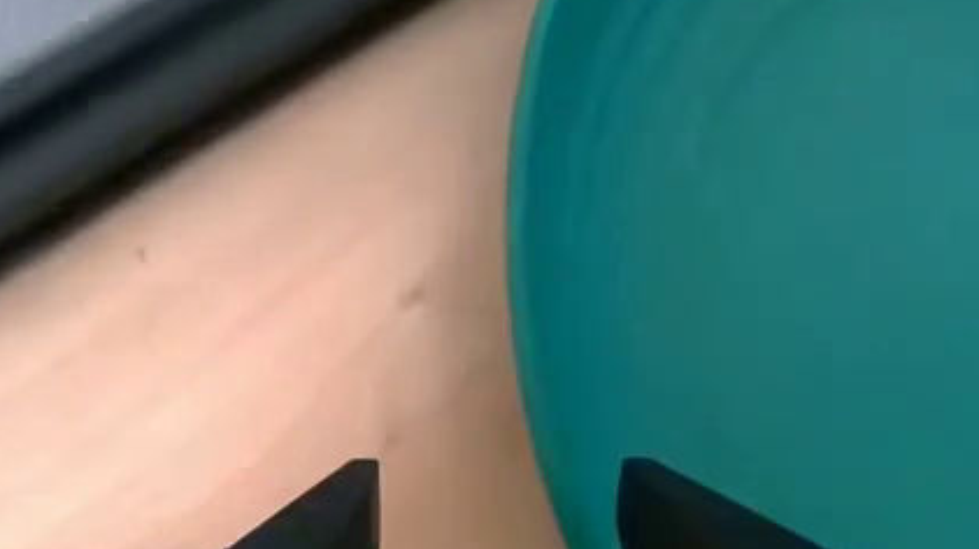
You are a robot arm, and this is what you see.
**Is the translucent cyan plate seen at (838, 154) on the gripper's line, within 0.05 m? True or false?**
false

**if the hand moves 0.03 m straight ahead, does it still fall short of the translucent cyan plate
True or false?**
true

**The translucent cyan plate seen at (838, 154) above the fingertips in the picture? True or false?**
true

